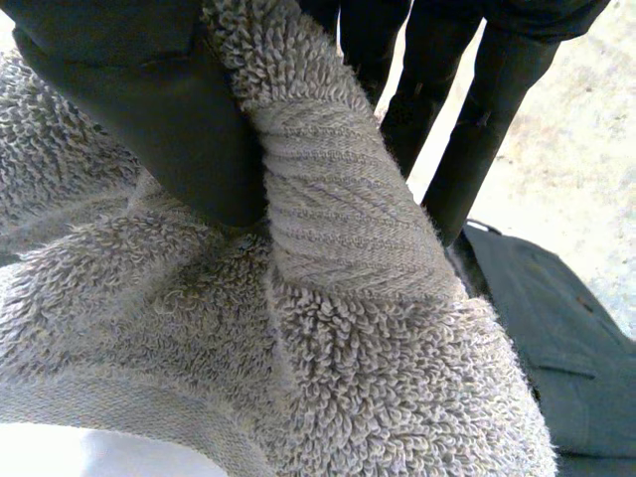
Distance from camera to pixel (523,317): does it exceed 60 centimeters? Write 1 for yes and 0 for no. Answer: 0
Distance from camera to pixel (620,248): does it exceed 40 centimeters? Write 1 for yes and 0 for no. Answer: 1
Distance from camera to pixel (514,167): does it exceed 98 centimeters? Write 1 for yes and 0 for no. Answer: 0
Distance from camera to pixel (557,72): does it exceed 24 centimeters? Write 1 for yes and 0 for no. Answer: 1
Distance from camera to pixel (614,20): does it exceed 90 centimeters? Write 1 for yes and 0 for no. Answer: 0
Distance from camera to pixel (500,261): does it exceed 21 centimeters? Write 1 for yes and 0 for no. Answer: 1
